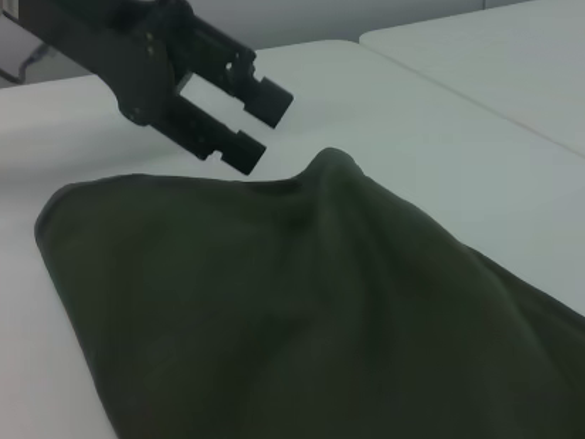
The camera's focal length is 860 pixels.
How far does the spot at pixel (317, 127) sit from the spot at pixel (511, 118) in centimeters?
14.5 centimeters.
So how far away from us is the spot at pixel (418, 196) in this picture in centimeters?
52.5 centimeters.
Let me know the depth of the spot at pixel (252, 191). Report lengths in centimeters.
52.8 centimeters.
